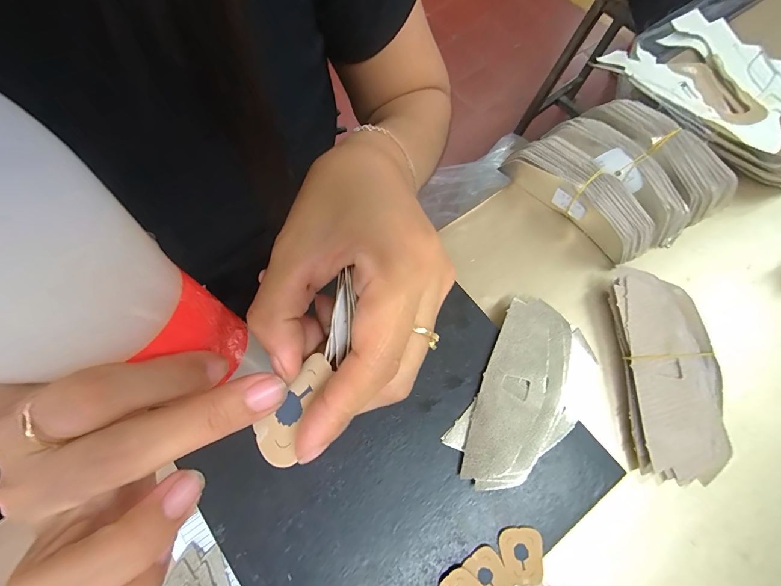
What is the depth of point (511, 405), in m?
0.290
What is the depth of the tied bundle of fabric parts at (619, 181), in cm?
37.5
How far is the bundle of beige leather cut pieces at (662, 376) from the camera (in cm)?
32.0
